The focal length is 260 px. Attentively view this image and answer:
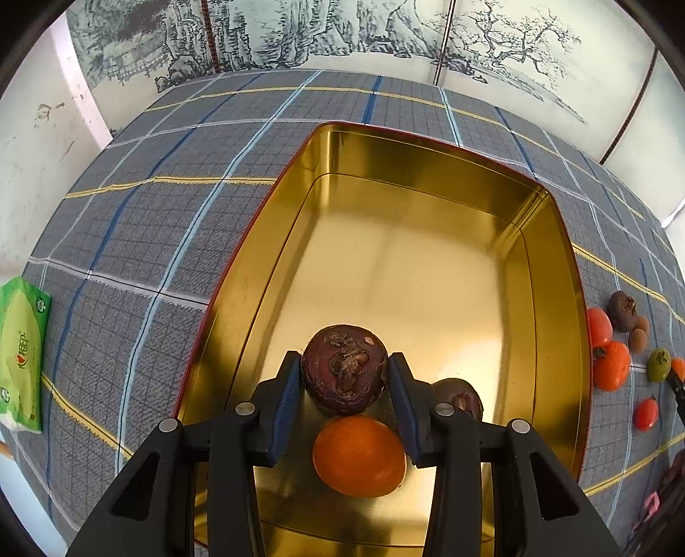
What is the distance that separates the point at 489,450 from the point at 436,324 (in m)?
0.09

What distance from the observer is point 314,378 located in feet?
0.35

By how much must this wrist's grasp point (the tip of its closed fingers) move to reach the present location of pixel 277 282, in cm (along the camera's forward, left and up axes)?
(1.9, 3.8, 3.9)

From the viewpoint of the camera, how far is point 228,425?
0.211 feet

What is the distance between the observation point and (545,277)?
0.460 feet

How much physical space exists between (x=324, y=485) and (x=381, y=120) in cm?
32.1

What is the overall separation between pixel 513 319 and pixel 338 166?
165 millimetres

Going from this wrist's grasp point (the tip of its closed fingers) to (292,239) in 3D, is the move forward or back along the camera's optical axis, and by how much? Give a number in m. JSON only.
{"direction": "forward", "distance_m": 0.032}

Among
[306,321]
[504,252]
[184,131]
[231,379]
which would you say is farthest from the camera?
[184,131]

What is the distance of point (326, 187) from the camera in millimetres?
184

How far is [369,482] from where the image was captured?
0.266 feet

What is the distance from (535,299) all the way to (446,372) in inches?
3.51

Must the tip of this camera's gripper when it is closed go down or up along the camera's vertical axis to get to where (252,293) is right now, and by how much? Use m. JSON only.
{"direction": "up", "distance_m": 0.033}

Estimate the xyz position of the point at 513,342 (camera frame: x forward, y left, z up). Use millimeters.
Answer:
(140, -109, -34)

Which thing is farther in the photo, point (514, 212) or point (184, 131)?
point (184, 131)

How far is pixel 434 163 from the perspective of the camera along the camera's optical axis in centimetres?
16.2

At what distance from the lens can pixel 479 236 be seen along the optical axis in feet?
0.57

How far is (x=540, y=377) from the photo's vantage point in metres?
0.12

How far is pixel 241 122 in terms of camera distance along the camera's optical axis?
0.788 feet

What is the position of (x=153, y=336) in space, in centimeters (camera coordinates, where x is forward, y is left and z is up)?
(13.1, 11.9, -2.9)

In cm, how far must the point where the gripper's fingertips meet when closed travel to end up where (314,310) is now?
3.2

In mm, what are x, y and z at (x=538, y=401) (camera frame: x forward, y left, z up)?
(117, -118, -68)

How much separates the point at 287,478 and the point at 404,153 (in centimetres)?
20.9

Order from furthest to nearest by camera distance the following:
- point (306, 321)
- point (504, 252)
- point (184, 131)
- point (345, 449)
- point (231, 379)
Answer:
point (184, 131) > point (504, 252) > point (306, 321) > point (231, 379) > point (345, 449)

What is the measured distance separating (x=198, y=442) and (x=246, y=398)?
0.06m

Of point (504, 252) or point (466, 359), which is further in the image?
point (504, 252)

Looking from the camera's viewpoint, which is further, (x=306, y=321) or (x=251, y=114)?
(x=251, y=114)
